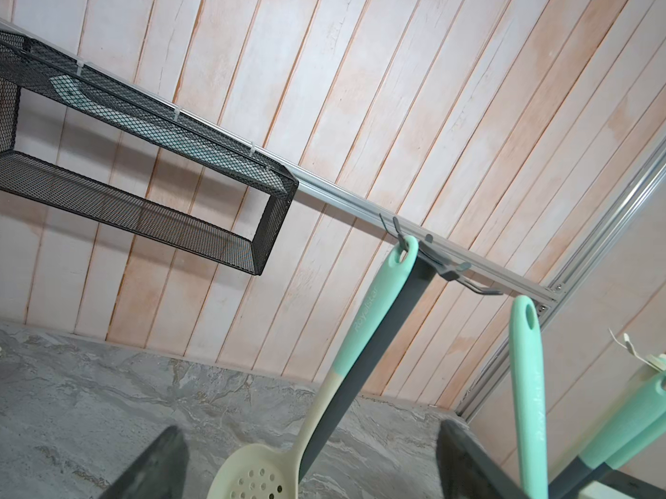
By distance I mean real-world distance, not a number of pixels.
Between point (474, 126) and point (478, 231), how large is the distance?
0.671ft

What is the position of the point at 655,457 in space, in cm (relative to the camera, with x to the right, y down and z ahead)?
(58.8, 35.5, 61.6)

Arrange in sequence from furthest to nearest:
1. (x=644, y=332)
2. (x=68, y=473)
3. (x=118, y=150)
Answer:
(x=644, y=332) > (x=118, y=150) > (x=68, y=473)

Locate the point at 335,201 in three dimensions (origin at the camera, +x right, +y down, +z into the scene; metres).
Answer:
(0.002, -0.073, 0.530)

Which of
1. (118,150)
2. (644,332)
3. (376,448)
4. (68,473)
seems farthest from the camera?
(644,332)

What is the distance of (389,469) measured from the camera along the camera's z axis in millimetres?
585

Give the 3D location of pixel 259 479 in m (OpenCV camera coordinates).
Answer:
(-0.069, 0.202, 0.291)

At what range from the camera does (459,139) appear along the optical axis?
0.601 m

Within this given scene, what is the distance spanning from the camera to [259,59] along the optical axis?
0.452m

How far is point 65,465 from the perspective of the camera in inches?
13.61

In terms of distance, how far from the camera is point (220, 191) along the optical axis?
19.91 inches

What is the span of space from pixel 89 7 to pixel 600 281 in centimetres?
103.6

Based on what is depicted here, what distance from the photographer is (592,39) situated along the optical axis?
0.601 metres

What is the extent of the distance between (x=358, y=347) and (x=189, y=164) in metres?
0.392

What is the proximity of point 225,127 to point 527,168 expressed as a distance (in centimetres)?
58.3

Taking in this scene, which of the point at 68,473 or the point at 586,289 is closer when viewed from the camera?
the point at 68,473

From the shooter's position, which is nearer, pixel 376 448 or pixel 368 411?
pixel 376 448

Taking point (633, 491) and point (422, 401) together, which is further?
point (422, 401)

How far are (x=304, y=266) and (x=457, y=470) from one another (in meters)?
0.529

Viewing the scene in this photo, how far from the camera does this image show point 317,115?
1.659ft

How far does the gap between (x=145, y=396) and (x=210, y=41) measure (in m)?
0.488

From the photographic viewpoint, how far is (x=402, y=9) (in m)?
0.487

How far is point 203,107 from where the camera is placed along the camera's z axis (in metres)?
0.453
